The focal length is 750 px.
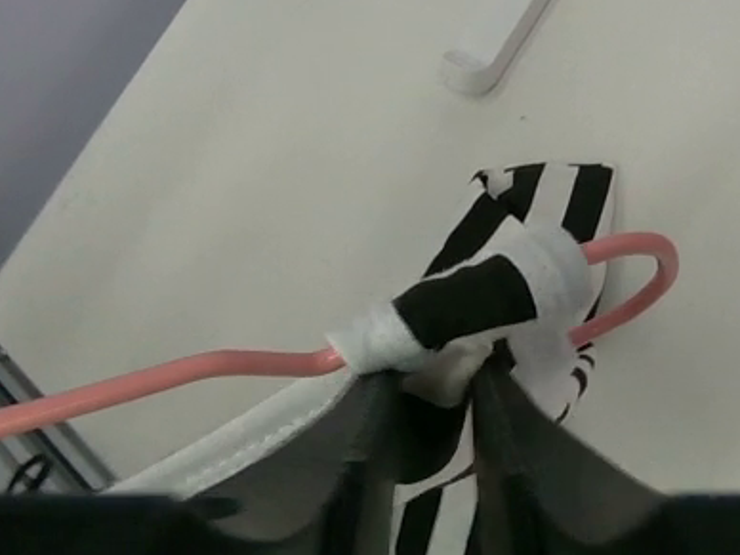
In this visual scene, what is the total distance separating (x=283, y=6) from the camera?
0.565 m

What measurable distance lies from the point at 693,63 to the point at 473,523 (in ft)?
0.943

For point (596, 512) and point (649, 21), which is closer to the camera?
point (596, 512)

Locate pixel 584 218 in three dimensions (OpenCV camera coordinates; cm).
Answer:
(11.8, -3.2, 39.9)

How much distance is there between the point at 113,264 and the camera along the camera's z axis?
0.571 metres

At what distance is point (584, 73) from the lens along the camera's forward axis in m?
0.441

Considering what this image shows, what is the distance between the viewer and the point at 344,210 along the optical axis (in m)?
0.492

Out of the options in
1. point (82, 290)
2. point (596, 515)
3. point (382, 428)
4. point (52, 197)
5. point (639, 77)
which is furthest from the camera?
point (52, 197)

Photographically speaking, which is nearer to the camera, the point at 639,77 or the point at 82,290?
the point at 639,77

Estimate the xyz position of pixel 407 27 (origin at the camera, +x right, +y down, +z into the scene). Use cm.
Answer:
(2.6, -17.1, 50.9)

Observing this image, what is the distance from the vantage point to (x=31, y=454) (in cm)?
55.4

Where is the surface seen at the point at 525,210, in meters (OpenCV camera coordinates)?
(0.089, -0.038, 0.418)

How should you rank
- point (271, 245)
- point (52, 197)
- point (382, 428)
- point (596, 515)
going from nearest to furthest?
point (596, 515) < point (382, 428) < point (271, 245) < point (52, 197)

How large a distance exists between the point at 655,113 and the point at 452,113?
0.414 ft

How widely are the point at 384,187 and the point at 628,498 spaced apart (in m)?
0.417

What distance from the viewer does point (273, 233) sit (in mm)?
512

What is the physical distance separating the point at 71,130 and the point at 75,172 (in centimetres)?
5.3

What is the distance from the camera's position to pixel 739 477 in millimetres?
348

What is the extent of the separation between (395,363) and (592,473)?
0.052 meters

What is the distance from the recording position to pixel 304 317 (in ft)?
1.586

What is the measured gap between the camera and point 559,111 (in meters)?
0.442
